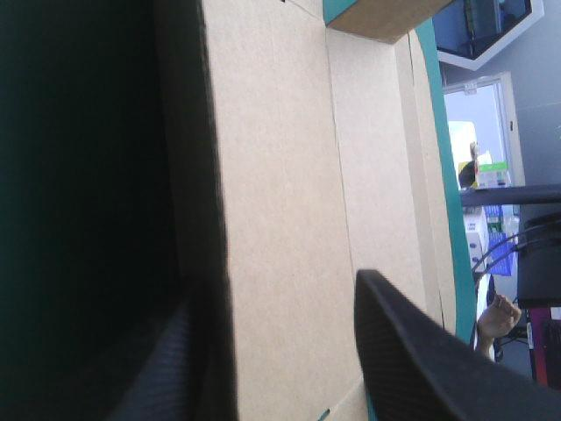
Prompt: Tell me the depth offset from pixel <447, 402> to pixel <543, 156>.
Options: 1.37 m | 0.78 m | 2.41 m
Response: 2.41 m

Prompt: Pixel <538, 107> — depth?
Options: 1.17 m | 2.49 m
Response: 2.49 m

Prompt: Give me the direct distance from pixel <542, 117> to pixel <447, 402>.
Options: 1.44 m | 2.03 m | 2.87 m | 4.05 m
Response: 2.87 m

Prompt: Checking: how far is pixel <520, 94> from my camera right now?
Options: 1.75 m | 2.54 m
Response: 2.54 m

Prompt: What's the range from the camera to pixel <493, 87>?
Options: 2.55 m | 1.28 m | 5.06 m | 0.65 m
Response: 2.55 m

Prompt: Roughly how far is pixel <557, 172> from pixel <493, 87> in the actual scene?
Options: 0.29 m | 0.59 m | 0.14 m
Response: 0.59 m

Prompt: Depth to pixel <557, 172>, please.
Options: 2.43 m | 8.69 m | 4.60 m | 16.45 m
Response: 2.43 m

